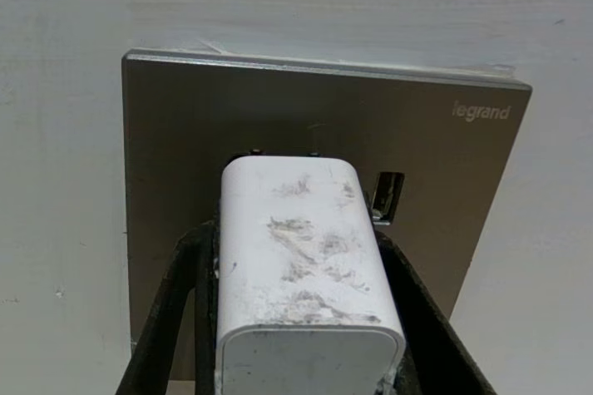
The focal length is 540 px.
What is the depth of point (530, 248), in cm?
15.2
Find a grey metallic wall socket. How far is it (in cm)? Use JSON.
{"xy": [456, 175], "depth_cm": 12.9}
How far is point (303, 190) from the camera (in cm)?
11.0
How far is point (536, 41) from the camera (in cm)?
12.2
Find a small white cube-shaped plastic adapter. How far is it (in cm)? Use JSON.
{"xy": [302, 292], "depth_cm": 9.1}
